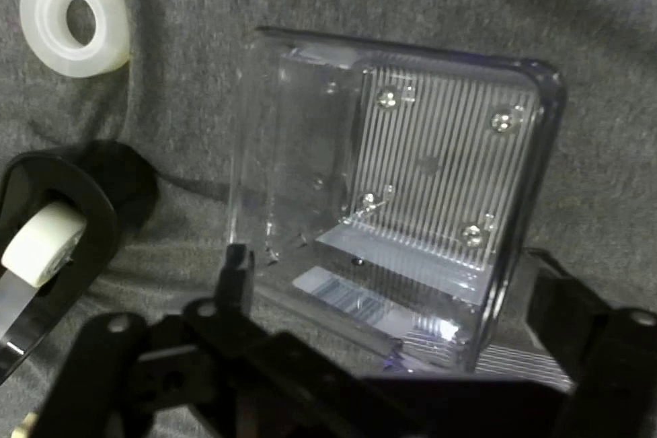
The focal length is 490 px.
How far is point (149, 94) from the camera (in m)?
0.27
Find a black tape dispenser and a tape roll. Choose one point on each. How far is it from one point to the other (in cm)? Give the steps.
Black tape dispenser: at (118, 176), depth ≈ 25.3 cm
Tape roll: at (116, 27), depth ≈ 25.7 cm
Gap across the image ≈ 7.8 cm
Depth gap = 25.7 − 25.3 = 0.4 cm
Distance = √(gap across the image² + depth gap²) = √(7.8² + 0.4²) = 7.8 cm
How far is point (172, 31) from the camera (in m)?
0.26
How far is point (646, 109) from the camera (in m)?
0.23
